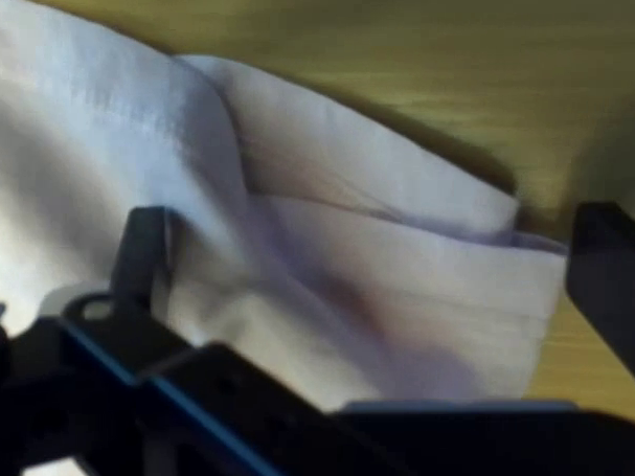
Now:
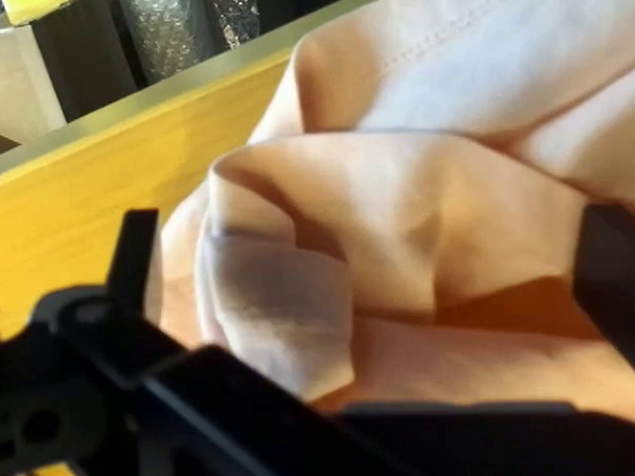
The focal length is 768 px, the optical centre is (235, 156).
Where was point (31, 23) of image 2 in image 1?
out of view
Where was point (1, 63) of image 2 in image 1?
out of view
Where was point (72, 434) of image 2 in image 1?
on the gripper
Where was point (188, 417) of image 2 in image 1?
on the gripper
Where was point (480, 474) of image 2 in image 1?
on the gripper
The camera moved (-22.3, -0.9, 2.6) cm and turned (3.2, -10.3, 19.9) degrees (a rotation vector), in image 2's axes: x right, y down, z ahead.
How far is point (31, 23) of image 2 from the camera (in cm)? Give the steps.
In image 1: out of view, so can't triangulate
Estimated depth ≈ 56.2 cm
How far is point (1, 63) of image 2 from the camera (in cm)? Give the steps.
In image 1: out of view, so can't triangulate
Estimated depth ≈ 58.6 cm
